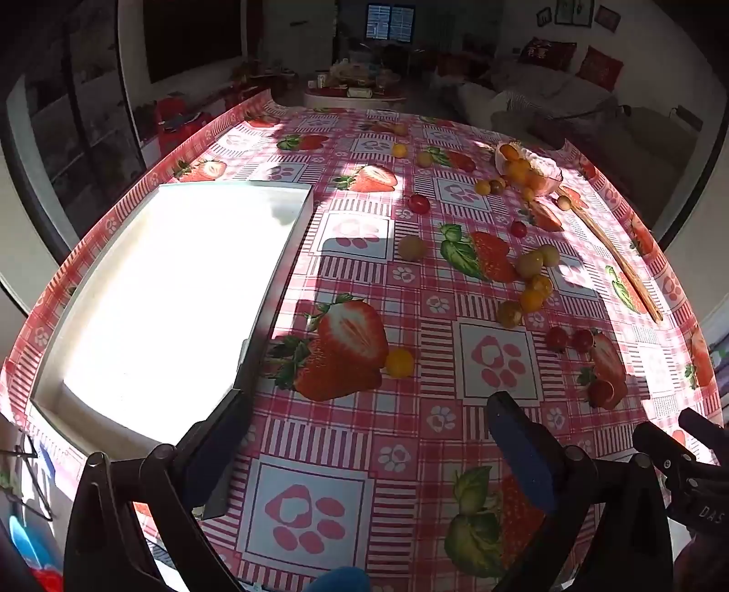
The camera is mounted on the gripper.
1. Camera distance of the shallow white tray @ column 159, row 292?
203mm
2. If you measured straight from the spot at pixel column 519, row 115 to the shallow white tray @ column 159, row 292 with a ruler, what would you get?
1604mm
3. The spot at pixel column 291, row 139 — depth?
416mm
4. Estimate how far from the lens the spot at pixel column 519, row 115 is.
1021mm
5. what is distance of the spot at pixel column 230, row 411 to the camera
86mm
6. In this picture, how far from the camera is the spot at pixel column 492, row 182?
336mm
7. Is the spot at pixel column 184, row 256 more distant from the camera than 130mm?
Yes
